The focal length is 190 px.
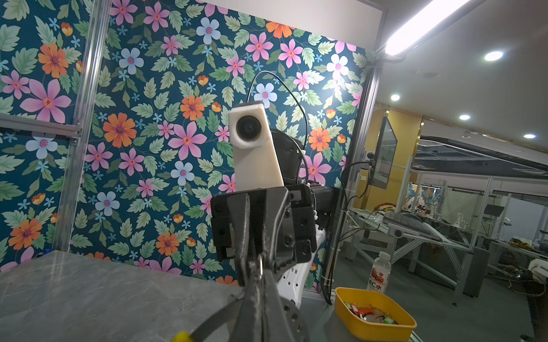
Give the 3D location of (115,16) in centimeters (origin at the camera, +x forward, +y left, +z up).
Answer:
(69.4, 53.5, 53.2)

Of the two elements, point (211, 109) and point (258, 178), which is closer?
point (258, 178)

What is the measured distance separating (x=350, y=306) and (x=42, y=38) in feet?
4.13

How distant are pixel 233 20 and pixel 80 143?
2.287 ft

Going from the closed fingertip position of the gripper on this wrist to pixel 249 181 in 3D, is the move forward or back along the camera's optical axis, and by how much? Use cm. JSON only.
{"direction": "forward", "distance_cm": 10.4}

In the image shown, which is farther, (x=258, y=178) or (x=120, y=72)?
(x=120, y=72)

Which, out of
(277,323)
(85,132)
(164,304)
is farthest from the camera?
(85,132)

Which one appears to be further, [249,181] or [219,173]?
[219,173]

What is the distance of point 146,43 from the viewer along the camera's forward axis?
27.71 inches

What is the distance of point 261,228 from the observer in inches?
5.81

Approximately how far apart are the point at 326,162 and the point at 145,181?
0.71 metres

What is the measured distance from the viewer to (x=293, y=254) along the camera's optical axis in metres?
0.17

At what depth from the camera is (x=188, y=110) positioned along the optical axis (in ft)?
2.38

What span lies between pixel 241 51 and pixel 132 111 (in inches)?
18.04

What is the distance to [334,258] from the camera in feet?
2.38

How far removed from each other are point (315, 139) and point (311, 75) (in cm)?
23.3

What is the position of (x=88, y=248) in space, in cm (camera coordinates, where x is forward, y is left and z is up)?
(73.4, 67.0, -27.2)

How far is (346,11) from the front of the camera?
848mm

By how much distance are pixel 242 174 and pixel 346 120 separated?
2.282 ft

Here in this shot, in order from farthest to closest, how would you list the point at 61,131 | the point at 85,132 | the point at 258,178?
the point at 85,132
the point at 61,131
the point at 258,178

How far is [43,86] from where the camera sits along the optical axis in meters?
0.56

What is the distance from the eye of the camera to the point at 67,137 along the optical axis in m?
0.67

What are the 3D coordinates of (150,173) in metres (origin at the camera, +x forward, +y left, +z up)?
(0.734, 0.429, -0.001)

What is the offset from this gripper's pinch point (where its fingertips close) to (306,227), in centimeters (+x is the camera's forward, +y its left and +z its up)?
(9.7, -4.4, -0.1)

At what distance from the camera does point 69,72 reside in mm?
629

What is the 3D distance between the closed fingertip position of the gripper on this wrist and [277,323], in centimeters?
3.2

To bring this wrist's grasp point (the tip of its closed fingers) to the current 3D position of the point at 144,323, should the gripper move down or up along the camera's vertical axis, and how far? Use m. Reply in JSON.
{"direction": "down", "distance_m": 0.307}
